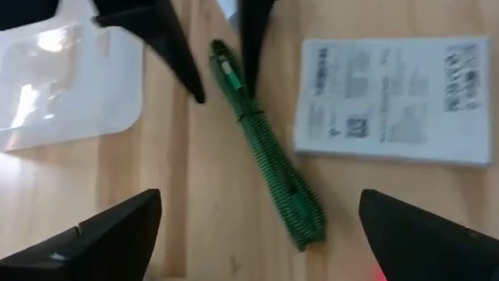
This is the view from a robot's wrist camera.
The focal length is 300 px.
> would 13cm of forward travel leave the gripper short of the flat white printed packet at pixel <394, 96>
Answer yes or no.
no
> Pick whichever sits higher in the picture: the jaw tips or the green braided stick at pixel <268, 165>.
the green braided stick at pixel <268, 165>
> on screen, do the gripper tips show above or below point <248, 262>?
above
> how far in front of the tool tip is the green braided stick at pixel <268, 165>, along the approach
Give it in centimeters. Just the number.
9.5
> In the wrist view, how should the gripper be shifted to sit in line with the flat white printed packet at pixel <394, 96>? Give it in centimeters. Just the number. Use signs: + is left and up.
[-9.1, 2.4]
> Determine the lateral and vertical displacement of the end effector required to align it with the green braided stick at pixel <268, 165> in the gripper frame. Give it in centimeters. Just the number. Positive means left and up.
[-0.9, -2.3]
